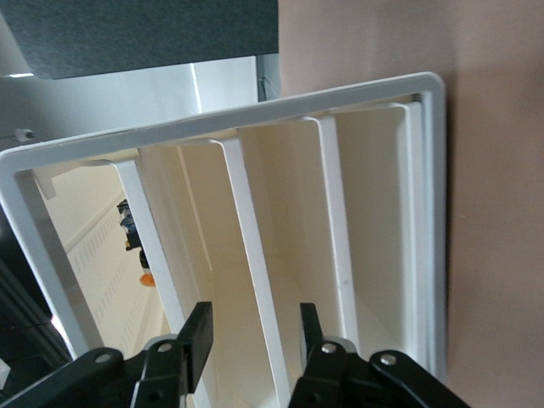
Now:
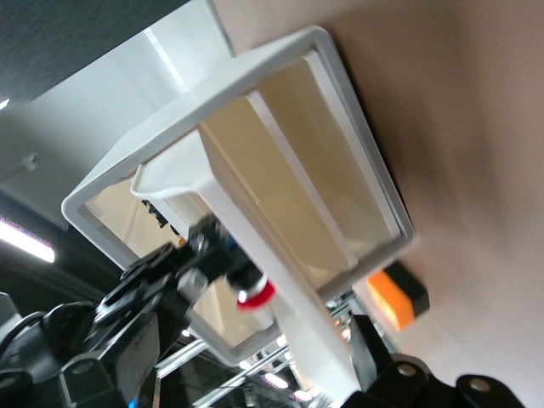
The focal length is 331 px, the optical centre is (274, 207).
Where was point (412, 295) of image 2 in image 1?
out of view
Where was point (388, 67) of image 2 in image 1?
[530, 150]
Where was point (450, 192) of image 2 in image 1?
out of view
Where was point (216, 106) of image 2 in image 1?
[276, 115]
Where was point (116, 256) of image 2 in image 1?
[42, 265]
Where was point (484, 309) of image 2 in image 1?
out of view
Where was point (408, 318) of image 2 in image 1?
out of view
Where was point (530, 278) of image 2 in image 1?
out of view
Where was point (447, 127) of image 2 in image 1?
out of view
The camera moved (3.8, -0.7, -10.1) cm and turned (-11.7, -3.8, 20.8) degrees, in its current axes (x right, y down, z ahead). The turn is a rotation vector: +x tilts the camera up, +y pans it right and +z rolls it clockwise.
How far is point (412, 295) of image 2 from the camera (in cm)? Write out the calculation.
Match in image 1: out of view, so can't triangulate
Depth ≈ 52.0 cm
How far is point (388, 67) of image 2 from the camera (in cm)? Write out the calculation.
Match in image 1: (530, 150)
Lens distortion: small
With the camera's turn undone = (530, 150) rotated by (11.7, 3.8, -20.8) degrees = (536, -35)
Shift in x = 536 − 388 = 148 px
Pixels from centre = 536 − 274 = 262 px
Depth = (focal length × move right − pixels from centre × move ahead) / shift = (331 × 3.8 − 262 × (-10.1)) / 148 = (1257.8 − (-2646.2)) / 148 = 3904 / 148 = 26.4 cm
